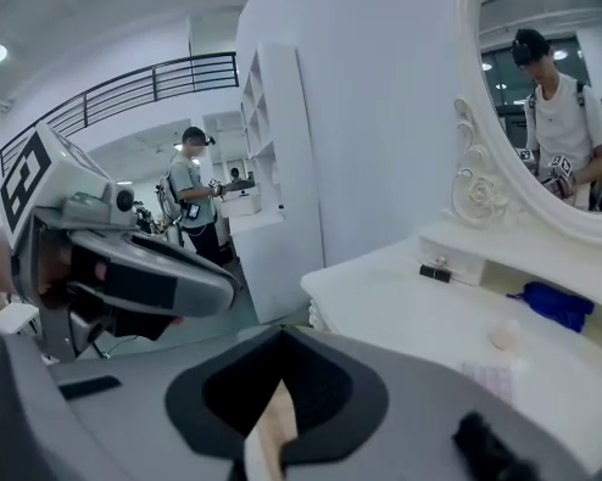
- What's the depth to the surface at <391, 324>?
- ~0.298 m
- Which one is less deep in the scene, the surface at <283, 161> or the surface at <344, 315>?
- the surface at <344, 315>
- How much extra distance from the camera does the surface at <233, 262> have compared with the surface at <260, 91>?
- ~1.330 m
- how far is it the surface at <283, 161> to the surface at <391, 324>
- ~1.056 m
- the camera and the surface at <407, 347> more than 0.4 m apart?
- no
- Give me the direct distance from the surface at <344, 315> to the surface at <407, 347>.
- ~0.127 m
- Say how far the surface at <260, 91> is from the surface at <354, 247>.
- ~1.220 m
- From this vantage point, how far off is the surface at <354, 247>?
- ~1.010 m
